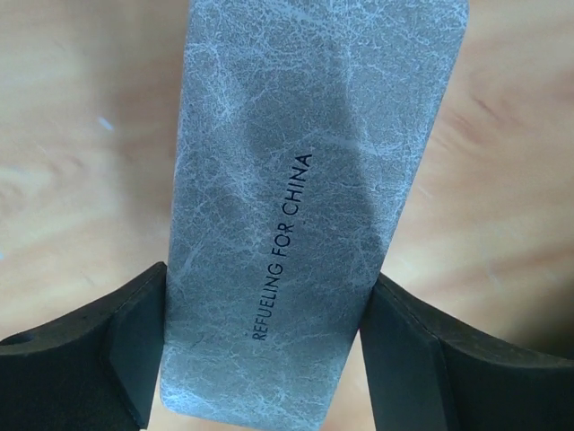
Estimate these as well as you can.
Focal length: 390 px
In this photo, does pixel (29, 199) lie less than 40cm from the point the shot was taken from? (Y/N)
Y.

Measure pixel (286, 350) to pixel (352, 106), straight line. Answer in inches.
Just about 3.3in.

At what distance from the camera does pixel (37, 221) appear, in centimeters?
Around 16.0cm.

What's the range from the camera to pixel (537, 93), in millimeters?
Approximately 175mm.

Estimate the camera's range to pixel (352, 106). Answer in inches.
About 3.9in.

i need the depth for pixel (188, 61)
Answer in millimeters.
About 92mm.

